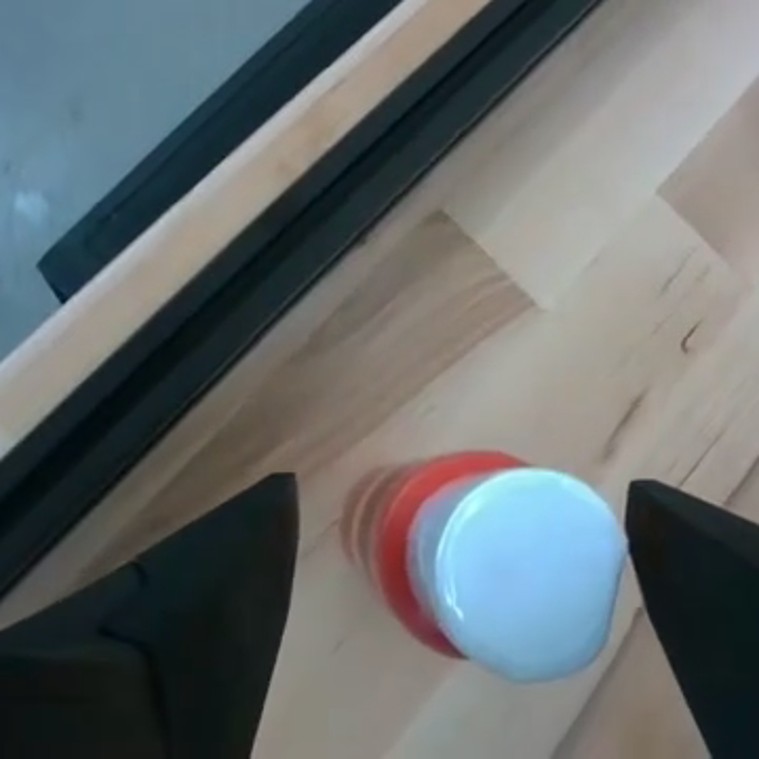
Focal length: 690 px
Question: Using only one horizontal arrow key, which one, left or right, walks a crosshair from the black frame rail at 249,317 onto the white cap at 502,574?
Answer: right

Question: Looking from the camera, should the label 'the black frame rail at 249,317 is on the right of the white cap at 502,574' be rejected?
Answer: yes

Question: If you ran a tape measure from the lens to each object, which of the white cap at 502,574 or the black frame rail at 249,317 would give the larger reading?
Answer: the black frame rail

